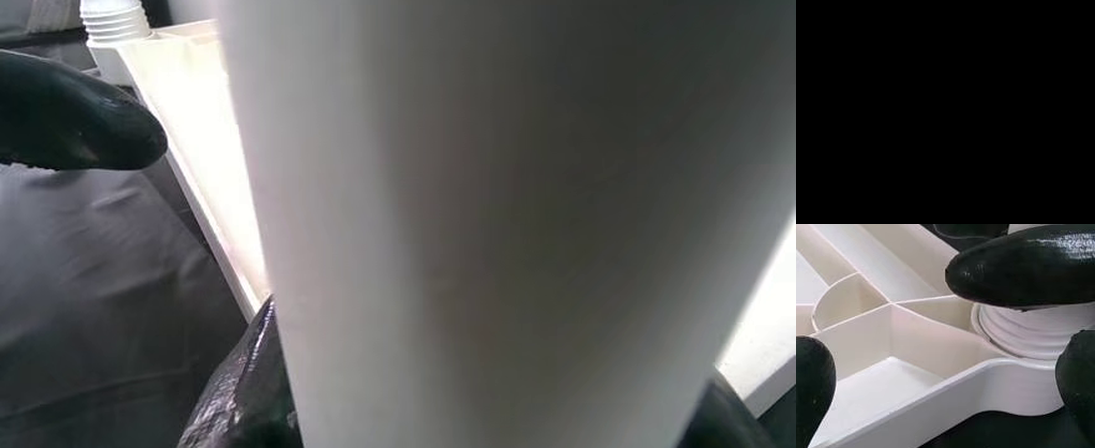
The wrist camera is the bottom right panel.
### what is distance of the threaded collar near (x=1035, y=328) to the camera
15.2 centimetres

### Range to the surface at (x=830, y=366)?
9.8 centimetres

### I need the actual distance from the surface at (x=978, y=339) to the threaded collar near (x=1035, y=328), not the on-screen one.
2.1 centimetres

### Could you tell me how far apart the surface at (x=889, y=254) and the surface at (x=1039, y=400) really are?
12.6 centimetres

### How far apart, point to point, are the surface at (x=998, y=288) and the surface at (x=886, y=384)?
6.6 centimetres

